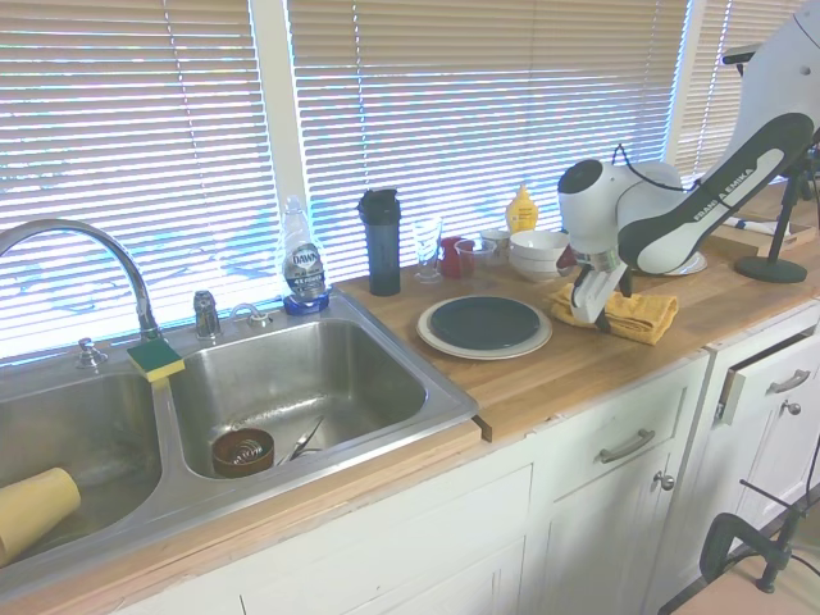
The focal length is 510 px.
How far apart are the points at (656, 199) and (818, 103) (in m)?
0.193
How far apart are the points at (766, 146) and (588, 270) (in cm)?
31.3
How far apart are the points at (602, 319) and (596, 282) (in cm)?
10.7
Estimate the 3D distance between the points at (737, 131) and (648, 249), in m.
0.167
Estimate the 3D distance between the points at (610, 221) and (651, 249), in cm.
10.5
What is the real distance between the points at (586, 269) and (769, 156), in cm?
30.6
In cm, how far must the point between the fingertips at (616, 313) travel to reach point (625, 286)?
5.5
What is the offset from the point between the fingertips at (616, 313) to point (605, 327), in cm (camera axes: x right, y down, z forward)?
-3.6, 2.6, -3.6
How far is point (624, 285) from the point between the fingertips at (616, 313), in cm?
5.7
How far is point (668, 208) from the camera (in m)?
0.671
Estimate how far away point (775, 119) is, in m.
0.567
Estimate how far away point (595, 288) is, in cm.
85.0
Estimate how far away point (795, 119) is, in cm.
56.1
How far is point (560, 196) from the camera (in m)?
0.768
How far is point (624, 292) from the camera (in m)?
0.991
